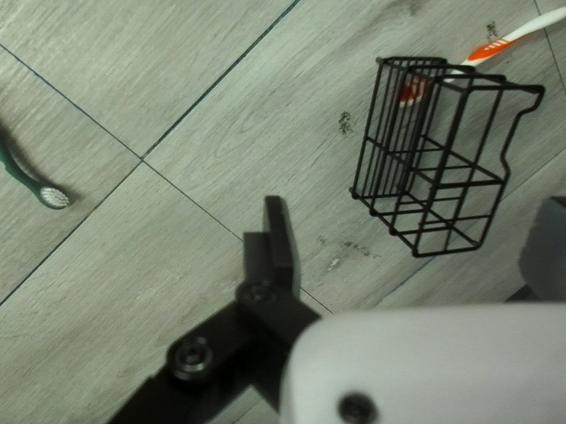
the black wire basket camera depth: 39.7cm
